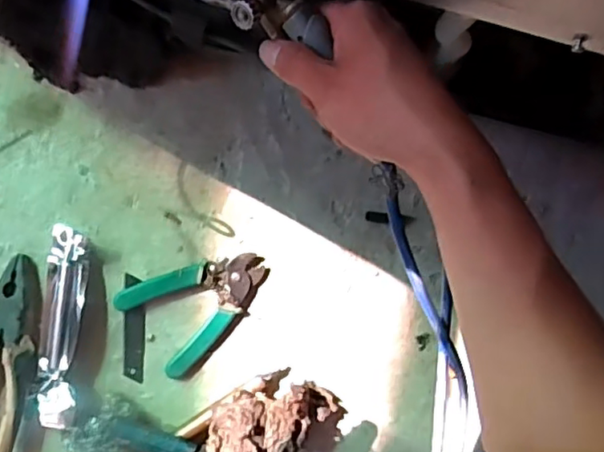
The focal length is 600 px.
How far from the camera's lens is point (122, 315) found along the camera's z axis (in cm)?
55.3

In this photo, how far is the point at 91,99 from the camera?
550 mm

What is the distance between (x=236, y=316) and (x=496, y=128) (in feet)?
1.04

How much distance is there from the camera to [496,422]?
1.154ft

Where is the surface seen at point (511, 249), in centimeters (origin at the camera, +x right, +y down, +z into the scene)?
(11.1, 1.3, 31.7)

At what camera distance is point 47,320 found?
0.54m

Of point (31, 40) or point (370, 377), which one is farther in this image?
point (370, 377)

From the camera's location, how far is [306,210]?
58.1cm

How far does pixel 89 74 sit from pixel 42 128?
65 millimetres

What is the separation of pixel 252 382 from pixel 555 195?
356 millimetres

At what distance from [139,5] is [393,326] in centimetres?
37.1

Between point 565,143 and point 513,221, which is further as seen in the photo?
point 565,143

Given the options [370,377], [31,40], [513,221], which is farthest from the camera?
[370,377]

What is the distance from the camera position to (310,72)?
34.3 cm

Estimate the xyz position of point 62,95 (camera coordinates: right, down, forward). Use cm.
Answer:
(-21.7, -11.9, 54.6)

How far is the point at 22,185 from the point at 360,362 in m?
0.35

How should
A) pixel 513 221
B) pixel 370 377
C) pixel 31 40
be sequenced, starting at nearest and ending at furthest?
pixel 513 221 < pixel 31 40 < pixel 370 377

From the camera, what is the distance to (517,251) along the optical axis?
0.32 metres

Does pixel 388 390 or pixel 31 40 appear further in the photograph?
pixel 388 390

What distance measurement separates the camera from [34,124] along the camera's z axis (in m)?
0.54

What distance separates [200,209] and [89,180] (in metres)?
0.10

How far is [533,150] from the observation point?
0.60 m

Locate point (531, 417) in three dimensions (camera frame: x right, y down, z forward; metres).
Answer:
(0.128, 0.107, 0.335)
